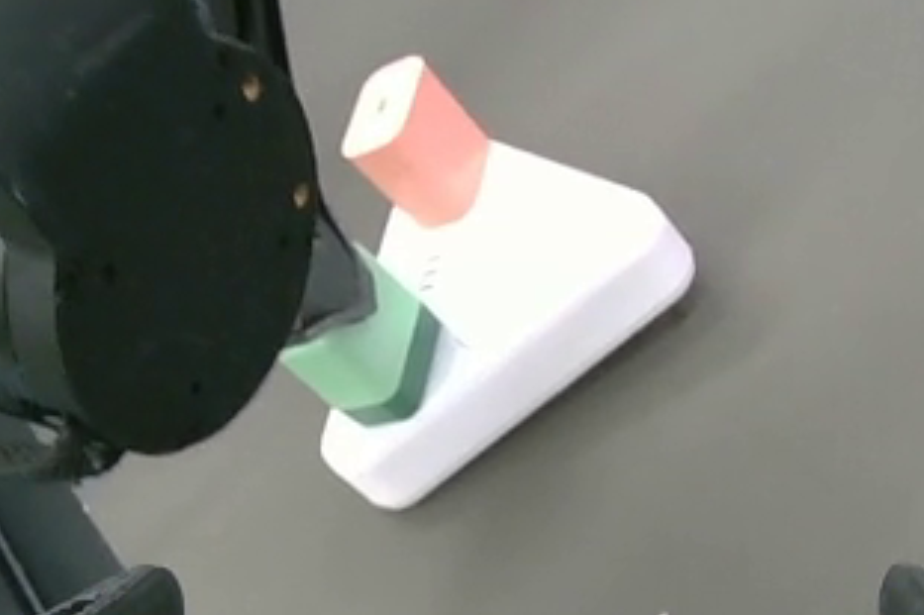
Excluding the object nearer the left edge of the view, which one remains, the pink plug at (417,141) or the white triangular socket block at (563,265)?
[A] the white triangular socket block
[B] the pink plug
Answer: [A]
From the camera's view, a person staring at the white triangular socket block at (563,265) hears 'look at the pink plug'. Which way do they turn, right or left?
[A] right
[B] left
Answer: [B]
